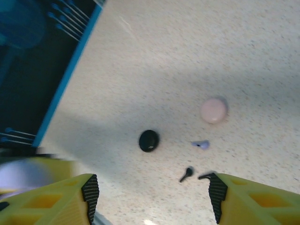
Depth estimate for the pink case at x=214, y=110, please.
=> Around 33.1 centimeters
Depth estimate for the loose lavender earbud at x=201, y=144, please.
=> Around 33.4 centimeters
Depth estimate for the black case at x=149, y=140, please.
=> Around 38.7 centimeters
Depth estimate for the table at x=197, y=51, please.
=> Around 41.8 centimeters
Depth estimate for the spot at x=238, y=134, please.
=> Around 31.4 centimeters
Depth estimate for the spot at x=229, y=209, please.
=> Around 7.1 centimeters
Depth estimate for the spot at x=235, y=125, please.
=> Around 32.2 centimeters
